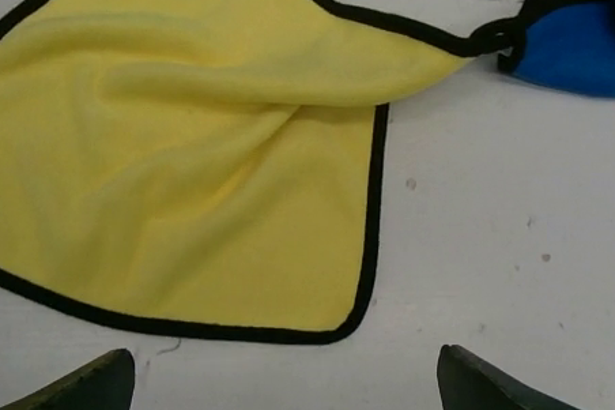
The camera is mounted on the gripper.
Along where the gripper points, the separation between its tips and the black edging near (485, 44) is 24.1 centimeters.
Along where the gripper points, the separation between its tips and the yellow cloth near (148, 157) is 17.5 centimeters.
To center on the black edging near (485, 44), the arm must translate right.
